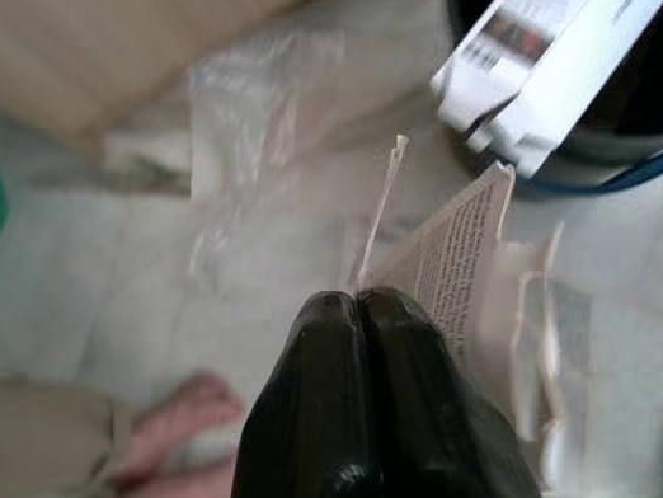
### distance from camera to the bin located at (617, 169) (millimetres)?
approximately 508 millimetres

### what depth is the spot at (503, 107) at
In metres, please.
approximately 0.403 metres

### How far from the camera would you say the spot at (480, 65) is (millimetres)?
approximately 406 millimetres

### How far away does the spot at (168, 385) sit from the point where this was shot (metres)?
approximately 0.725 metres

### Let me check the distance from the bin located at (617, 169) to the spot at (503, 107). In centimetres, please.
approximately 18.3 centimetres

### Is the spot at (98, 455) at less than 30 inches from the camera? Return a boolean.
true

